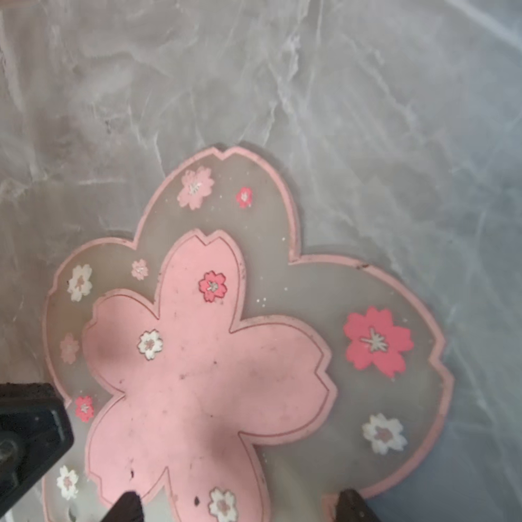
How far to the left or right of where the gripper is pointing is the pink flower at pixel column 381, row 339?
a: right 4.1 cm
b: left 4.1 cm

a

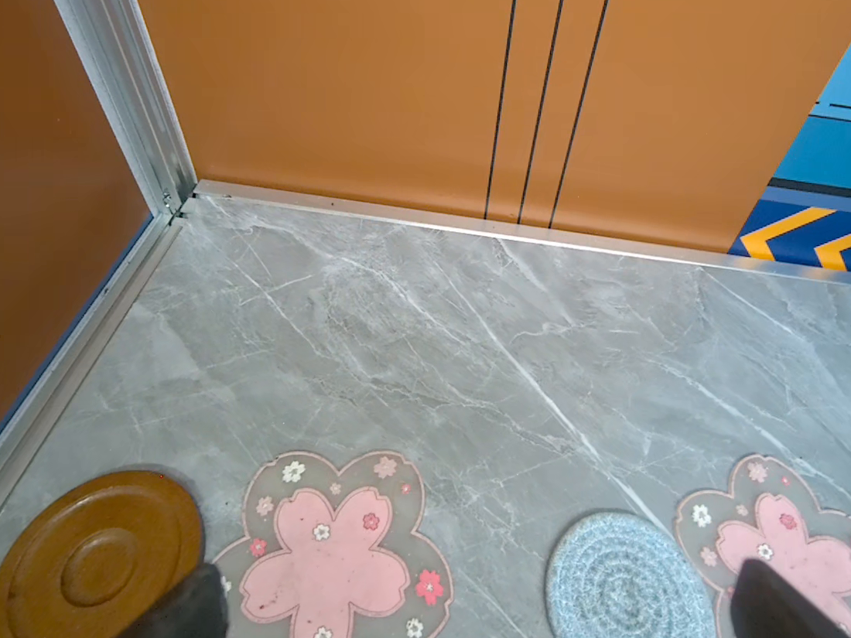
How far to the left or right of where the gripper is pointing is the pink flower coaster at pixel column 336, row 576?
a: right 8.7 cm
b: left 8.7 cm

b

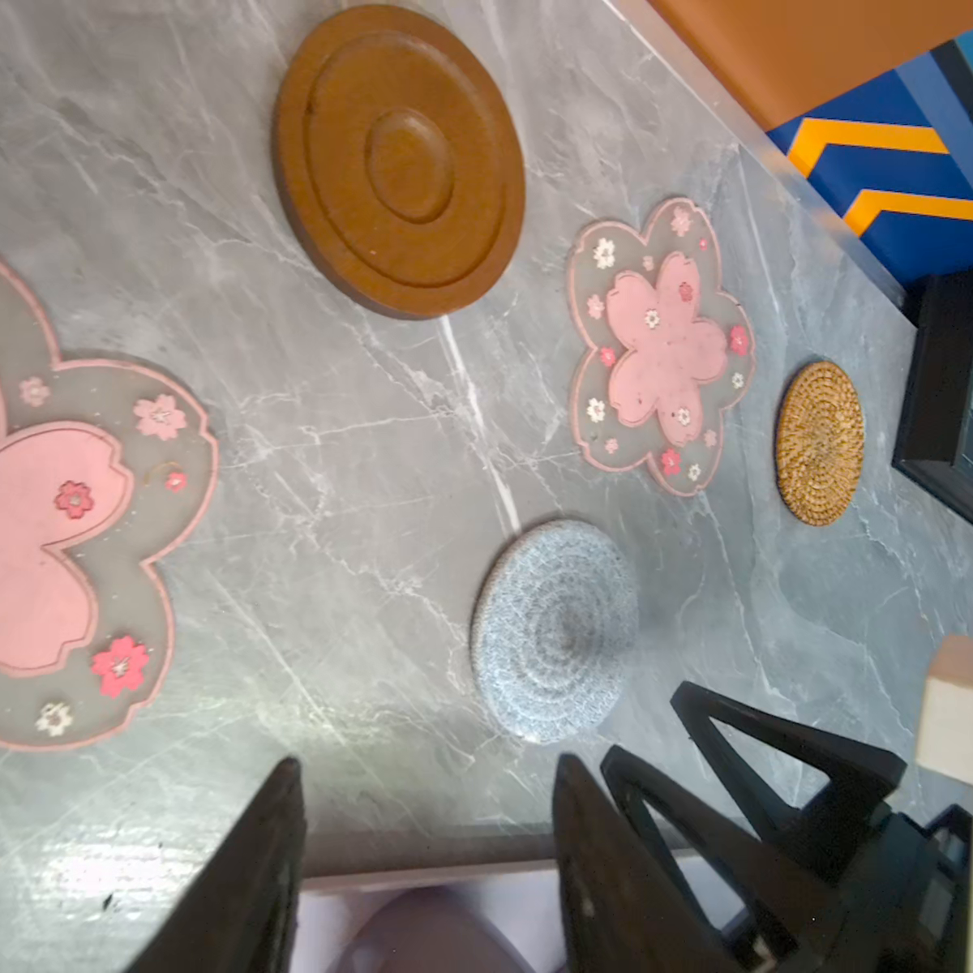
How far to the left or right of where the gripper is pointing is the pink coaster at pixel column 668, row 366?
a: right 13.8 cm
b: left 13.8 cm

a

